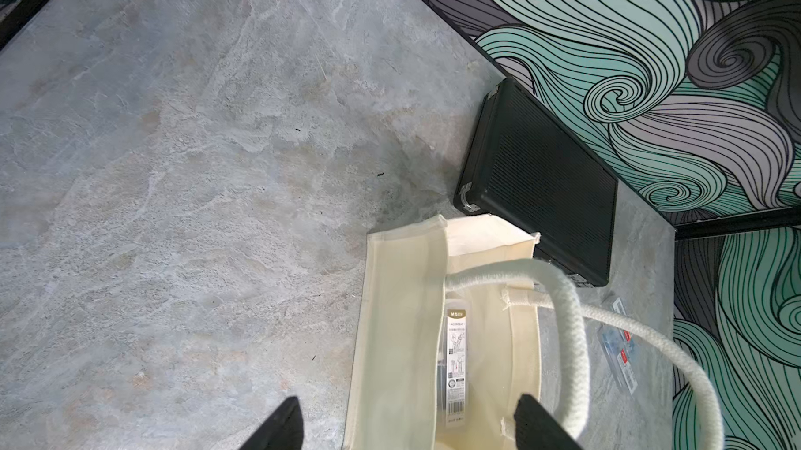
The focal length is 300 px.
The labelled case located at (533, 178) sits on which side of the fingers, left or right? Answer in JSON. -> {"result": "right"}
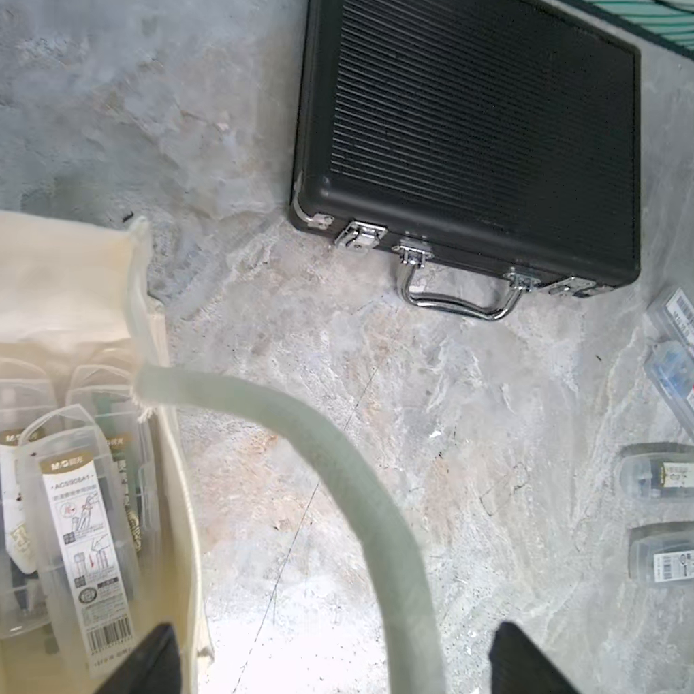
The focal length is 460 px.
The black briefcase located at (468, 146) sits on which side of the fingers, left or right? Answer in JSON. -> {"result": "right"}
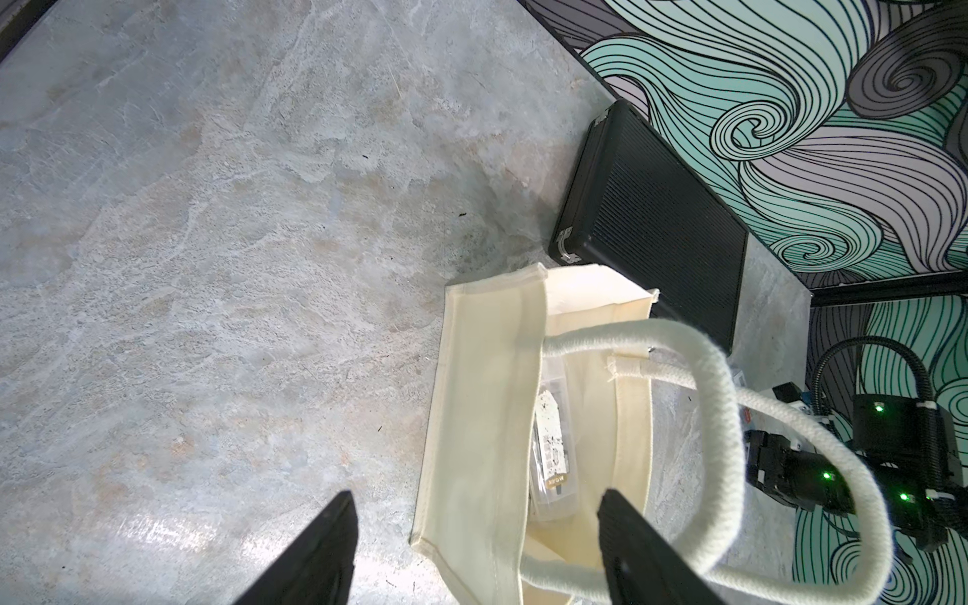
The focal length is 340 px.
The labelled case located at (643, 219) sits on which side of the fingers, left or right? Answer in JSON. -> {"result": "right"}
